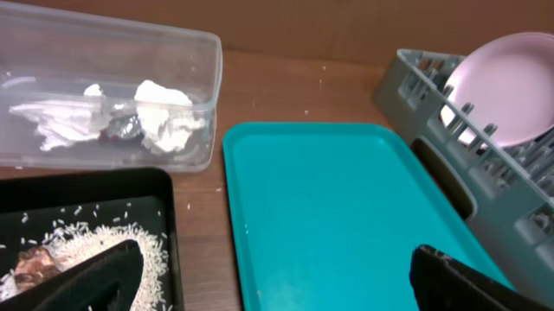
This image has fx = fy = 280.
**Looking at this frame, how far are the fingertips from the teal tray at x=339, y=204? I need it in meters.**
0.287

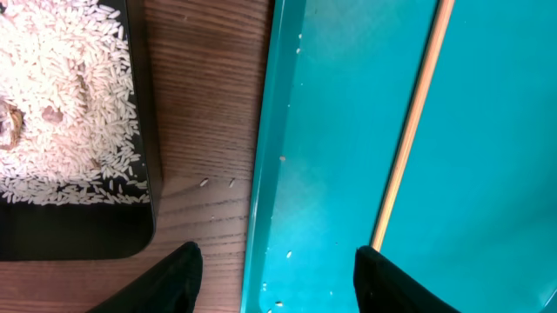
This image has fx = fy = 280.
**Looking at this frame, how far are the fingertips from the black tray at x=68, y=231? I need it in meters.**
0.146

